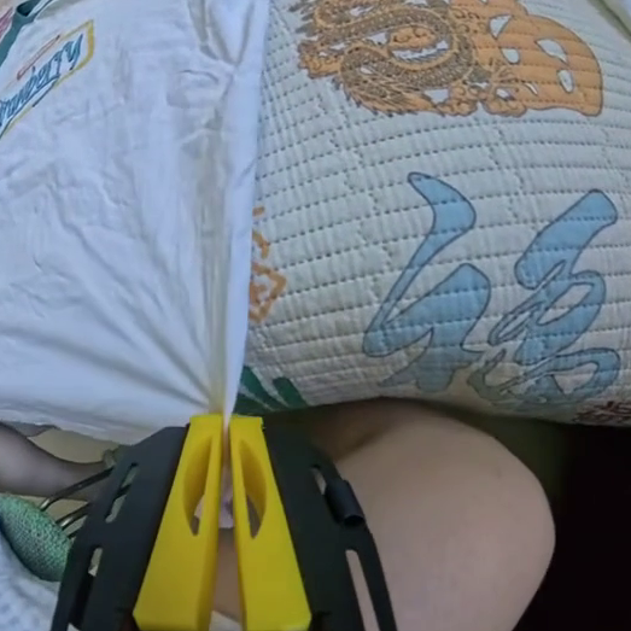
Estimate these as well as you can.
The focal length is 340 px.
Operator: Measure the point at (x=173, y=293) to the point at (x=132, y=544), straight line.
Options: 4.1 inches | 6.4 inches
Robot: 6.4 inches
Operator: Measure the point at (x=101, y=175) to the point at (x=216, y=253), straight line.
Options: 9.5 inches | 2.6 inches | 4.9 inches | 18.2 inches
Robot: 4.9 inches
Operator: Measure the point at (x=390, y=396) to the point at (x=457, y=331), straight line.
Options: 3.6 inches | 5.6 inches
Robot: 3.6 inches
